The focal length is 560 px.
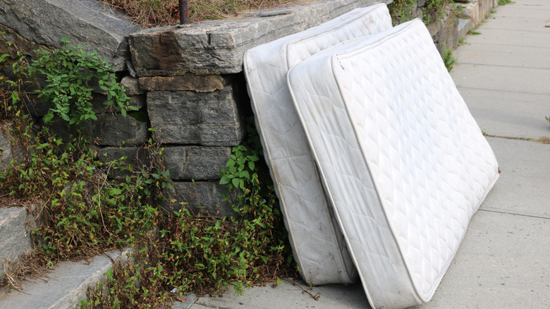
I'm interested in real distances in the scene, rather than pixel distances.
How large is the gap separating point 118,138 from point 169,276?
2.22 ft

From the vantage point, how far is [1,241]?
7.09 ft

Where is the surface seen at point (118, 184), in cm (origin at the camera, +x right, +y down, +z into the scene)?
(-74, 14, 265)

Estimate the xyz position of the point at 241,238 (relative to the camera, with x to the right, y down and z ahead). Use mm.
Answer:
(-148, 368, 2484)

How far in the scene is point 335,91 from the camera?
2150 millimetres

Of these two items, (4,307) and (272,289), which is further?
(272,289)

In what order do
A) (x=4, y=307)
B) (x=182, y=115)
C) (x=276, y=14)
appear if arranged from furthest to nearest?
(x=276, y=14), (x=182, y=115), (x=4, y=307)

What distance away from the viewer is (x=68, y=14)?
8.22 feet

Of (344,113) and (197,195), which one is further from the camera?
(197,195)

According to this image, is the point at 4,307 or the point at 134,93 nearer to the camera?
the point at 4,307

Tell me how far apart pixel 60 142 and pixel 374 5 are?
210 cm

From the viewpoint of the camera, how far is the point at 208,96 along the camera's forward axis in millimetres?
2441

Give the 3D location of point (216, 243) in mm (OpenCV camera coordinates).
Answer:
(-254, 387, 2465)

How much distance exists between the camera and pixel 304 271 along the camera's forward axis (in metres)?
2.48

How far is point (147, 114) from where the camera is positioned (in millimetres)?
2598

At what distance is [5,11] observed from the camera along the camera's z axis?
2549mm

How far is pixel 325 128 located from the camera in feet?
7.19

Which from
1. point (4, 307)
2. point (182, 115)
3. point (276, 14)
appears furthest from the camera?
point (276, 14)

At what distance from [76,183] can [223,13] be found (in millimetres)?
1241

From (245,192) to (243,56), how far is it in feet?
1.95

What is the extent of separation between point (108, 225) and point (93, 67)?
0.69 metres

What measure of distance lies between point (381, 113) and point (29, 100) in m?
1.63

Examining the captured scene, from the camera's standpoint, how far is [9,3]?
2.53 m
